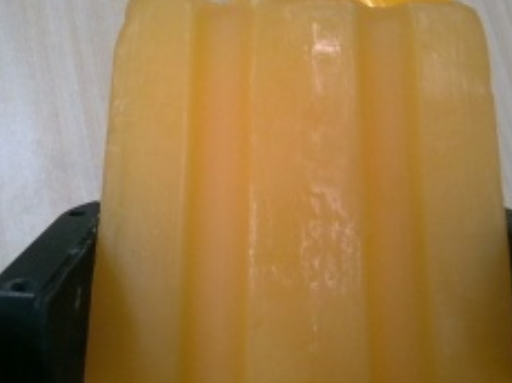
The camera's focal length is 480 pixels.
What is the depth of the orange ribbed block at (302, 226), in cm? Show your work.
True size ≈ 6.7 cm
Opposite edges: (101, 226), (504, 226)
Size in the image = 504 - 101 = 403 px
Depth = focal length · true size / size in the image = 480 · 6.7 / 403 = 8.0 cm
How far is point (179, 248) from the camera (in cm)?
7.8
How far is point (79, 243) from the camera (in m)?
0.08
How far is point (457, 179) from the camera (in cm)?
8.0
